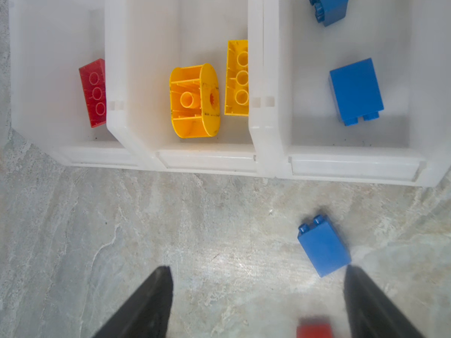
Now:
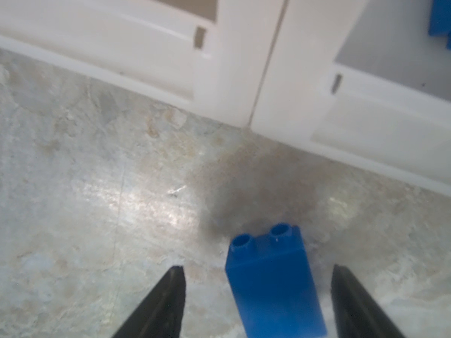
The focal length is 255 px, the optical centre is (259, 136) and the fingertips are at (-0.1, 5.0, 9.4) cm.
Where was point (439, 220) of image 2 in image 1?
[393, 195]
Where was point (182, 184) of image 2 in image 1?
[272, 208]
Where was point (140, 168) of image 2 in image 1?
[254, 205]
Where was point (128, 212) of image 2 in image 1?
[253, 226]
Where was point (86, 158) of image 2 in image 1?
[233, 207]
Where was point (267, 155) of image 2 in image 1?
[303, 186]
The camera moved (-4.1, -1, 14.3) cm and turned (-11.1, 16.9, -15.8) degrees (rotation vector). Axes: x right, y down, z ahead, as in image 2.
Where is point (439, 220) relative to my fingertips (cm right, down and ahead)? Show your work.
Same point in image 1: (393, 195)
Lens distortion: small
Without the rotation = (393, 195) rotated by (11.1, -16.9, 15.8) degrees = (294, 162)
Parallax in x = 294 − 439 = -145 px
Pixels from centre = 294 − 259 = 35 px
Depth = (focal length × move right − pixels from centre × move ahead) ÷ parallax = (255 × (-4.1) − 35 × 14.3) ÷ (-145) = (-1045.5 − 500.5) ÷ (-145) = -1546 ÷ (-145) = 10.7 cm
Right of the camera ≈ 7.6 cm
Down from the camera ≈ 3.3 cm
Offset = (right, down, depth) − fingertips = (7.6, 3.3, 10.7) − (-0.1, 5.0, 9.4) = (7.7, -1.7, 1.3) cm
Is that point where the fingertips would close? no
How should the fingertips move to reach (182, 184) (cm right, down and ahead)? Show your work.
Same point in image 1: (272, 208)
Lens distortion: small, but non-square pixels can throw off triangulation
Depth by eye ≈ 10.7 cm
Right of the camera = (x − centre x) × depth ÷ focal length = (182 − 259) × 10.7 ÷ 255 = -3.2 cm
Down from the camera = (y − centre y) × depth ÷ focal length = (184 − 136) × 10.7 ÷ 255 = 2.0 cm
Offset = (right, down, depth) − fingertips = (-3.2, 2.0, 10.7) − (-0.1, 5.0, 9.4) = (-3.1, -3.0, 1.3) cm
Is that point where the fingertips would close? no
